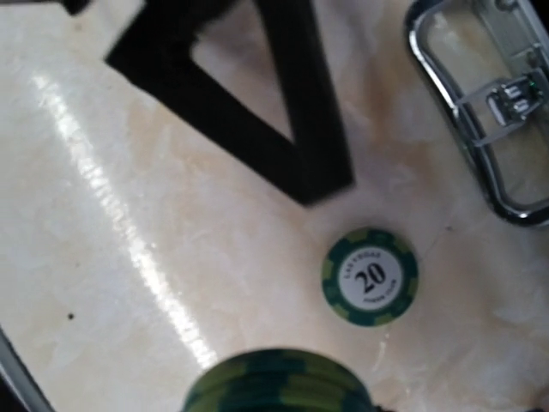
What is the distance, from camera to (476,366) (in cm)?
18.2

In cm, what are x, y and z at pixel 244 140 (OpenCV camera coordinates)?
(-0.7, -1.7, 11.5)

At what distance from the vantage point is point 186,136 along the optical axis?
0.579ft

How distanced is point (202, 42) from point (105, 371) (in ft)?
0.494

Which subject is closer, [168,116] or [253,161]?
[253,161]

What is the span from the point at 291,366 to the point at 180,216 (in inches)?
4.57

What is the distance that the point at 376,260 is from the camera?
172mm

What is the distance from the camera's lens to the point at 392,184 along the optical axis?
176 mm

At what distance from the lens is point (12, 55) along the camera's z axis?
0.175 metres

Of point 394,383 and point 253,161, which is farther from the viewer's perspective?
point 394,383

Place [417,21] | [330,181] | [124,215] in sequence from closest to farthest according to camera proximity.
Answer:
[330,181] < [417,21] < [124,215]

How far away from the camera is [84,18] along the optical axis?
17.4 centimetres

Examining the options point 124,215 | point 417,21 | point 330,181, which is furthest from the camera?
point 124,215

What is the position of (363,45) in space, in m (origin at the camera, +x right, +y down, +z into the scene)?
(0.038, -0.067, 0.172)

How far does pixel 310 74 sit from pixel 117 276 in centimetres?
12.6

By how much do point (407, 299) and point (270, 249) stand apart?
0.060 meters

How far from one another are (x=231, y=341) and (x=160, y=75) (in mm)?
115

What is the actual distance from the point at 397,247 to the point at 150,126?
113 mm

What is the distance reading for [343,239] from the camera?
17.3cm

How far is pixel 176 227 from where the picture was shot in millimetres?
180

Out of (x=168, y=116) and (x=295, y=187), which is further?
(x=168, y=116)

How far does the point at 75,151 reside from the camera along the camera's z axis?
7.00 inches

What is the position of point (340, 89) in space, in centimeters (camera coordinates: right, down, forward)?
(2.8, -4.8, 17.4)
